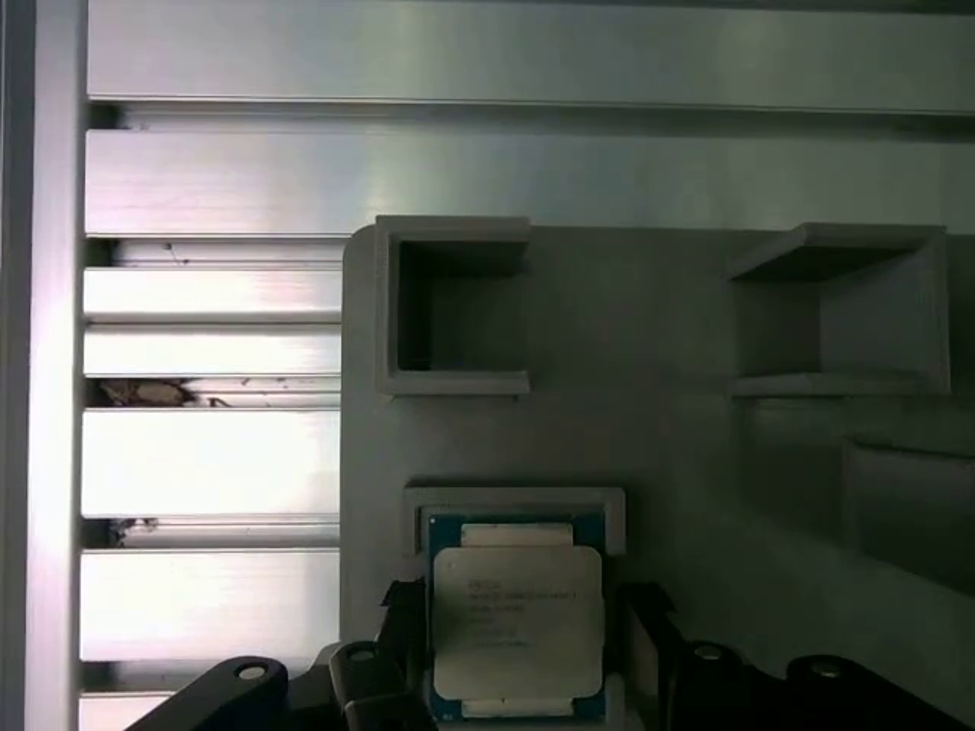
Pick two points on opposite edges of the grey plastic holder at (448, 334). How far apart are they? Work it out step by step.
Physical size ≈ 3.8 cm
Edges: (451, 218), (451, 395)
Size in the image = 395 − 218 = 177 px
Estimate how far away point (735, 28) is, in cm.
17.8
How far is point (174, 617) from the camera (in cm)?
16.8
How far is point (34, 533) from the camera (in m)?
0.17
